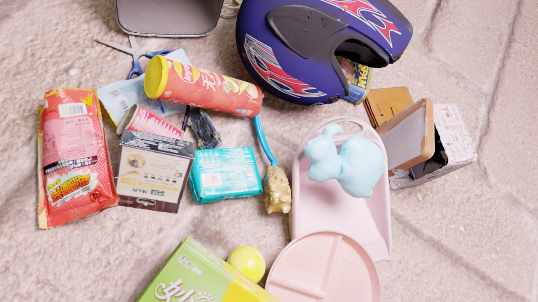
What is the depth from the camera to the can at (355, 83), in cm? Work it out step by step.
Edges: (354, 61), (354, 103)
Physical size across the line of sight ≈ 9.7 cm
Size in pixels = 103 - 61 = 42 px
Focal length ≈ 390 px
Depth = focal length × physical size / size in pixels = 390 × 9.7 / 42 = 90.1 cm
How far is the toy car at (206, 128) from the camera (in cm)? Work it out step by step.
Edges: (191, 106), (213, 148)
Physical size across the line of sight ≈ 8.7 cm
Size in pixels = √((213 - 191)² + (148 - 106)²) = 47 px
Depth = focal length × physical size / size in pixels = 390 × 8.7 / 47 = 72.2 cm
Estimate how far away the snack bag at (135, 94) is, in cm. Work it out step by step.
Edges: (101, 110), (191, 64)
Physical size across the line of sight ≈ 18.4 cm
Size in pixels = √((191 - 101)² + (110 - 64)²) = 101 px
Depth = focal length × physical size / size in pixels = 390 × 18.4 / 101 = 71.0 cm
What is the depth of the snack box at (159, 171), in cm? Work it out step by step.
Edges: (115, 166), (188, 177)
Physical size across the line of sight ≈ 12.0 cm
Size in pixels = √((188 - 115)² + (177 - 166)²) = 74 px
Depth = focal length × physical size / size in pixels = 390 × 12.0 / 74 = 63.2 cm
